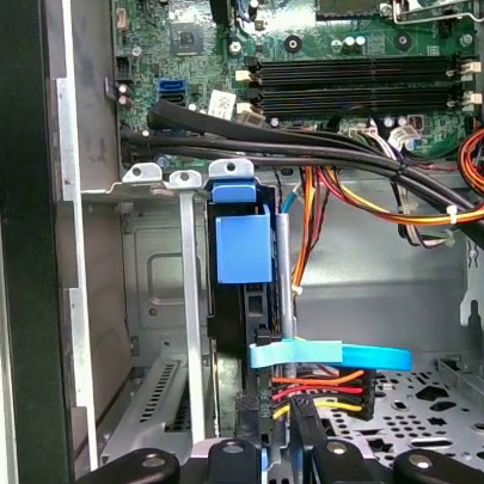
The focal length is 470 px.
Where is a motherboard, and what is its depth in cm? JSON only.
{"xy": [271, 26], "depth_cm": 31.8}
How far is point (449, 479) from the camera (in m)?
0.100
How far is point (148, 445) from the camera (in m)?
0.208
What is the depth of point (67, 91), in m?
0.170
